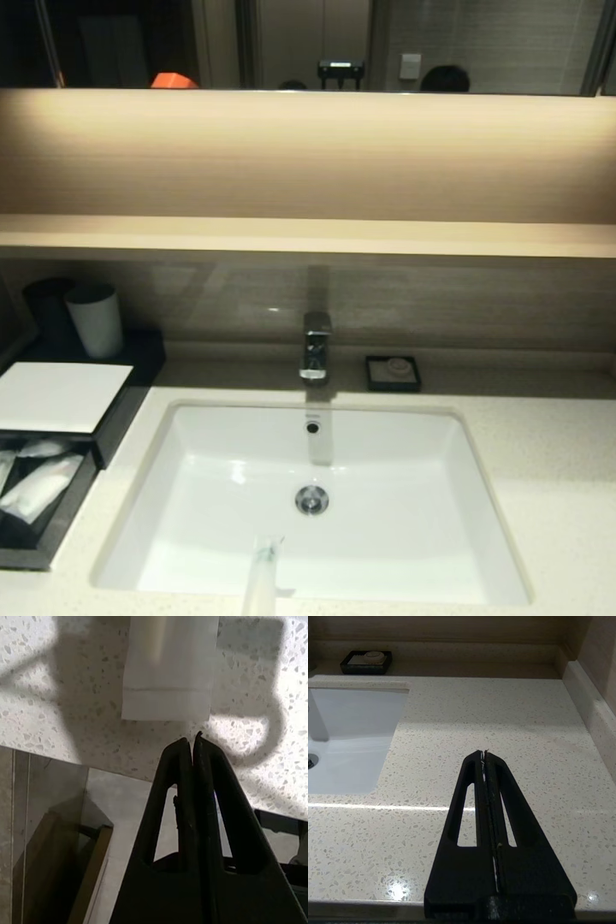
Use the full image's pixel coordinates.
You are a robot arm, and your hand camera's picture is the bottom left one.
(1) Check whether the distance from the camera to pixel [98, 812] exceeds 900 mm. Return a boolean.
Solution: true
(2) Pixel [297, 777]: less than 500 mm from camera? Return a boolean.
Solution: true
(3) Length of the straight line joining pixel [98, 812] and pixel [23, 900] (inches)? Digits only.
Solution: 25.1
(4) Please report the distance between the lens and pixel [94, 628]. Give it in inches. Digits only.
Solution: 8.5
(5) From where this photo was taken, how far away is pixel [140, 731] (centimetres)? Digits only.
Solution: 24.5
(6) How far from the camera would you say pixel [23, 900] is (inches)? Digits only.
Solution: 32.0
